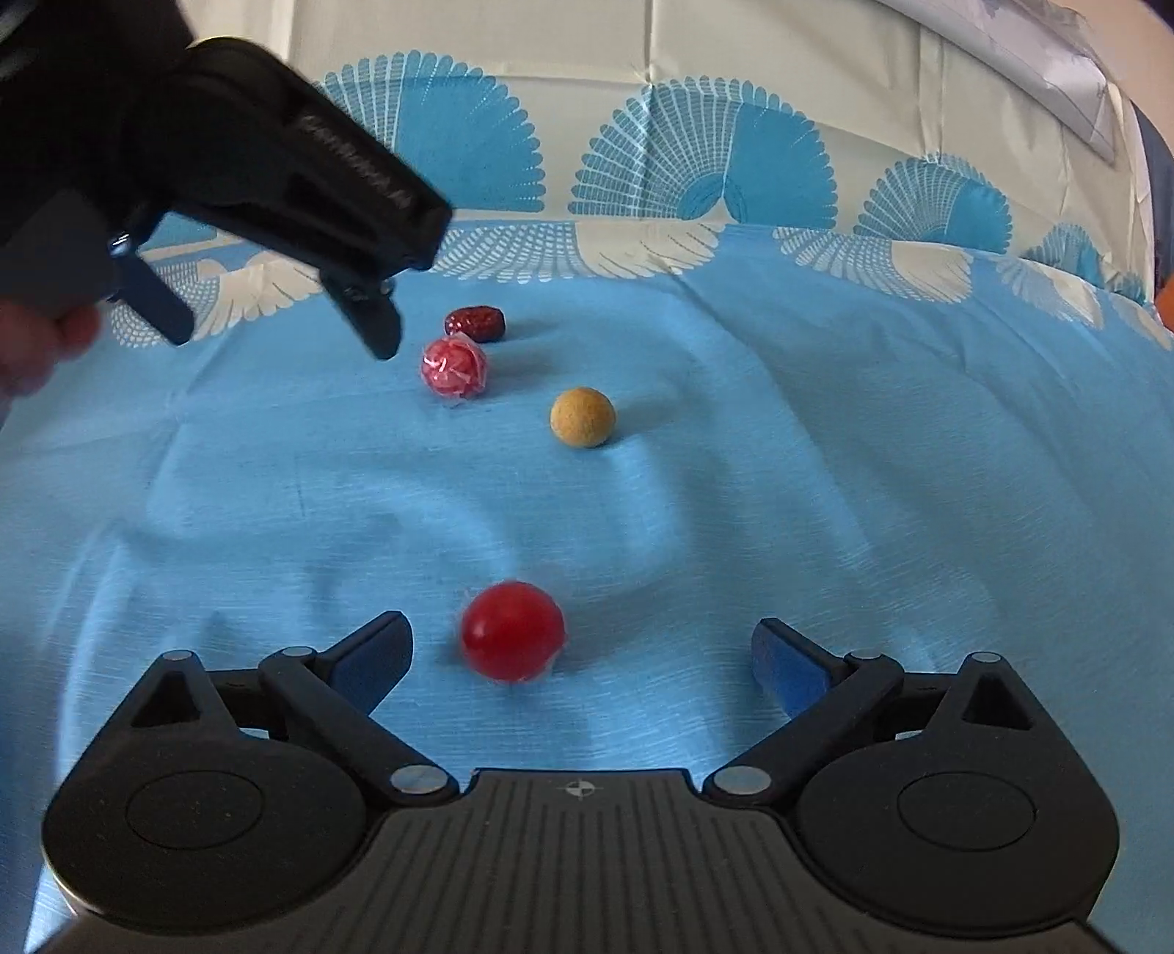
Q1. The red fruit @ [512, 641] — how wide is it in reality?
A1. 2.8 cm

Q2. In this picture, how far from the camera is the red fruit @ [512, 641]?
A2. The camera is 13.6 cm from the red fruit @ [512, 641].

